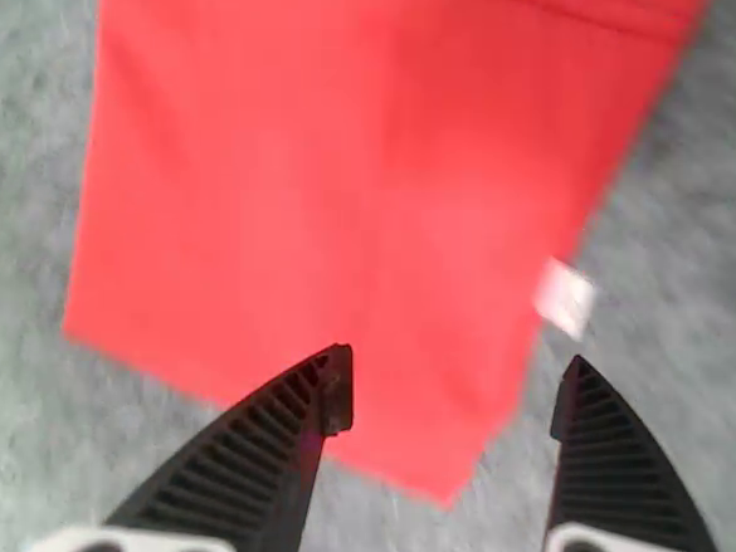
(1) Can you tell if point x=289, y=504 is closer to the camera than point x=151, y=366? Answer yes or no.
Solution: yes
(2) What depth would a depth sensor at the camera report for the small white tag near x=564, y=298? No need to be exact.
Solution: 18 cm
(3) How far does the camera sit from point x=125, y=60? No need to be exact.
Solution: 19 cm
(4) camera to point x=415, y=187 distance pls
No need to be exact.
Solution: 19 cm
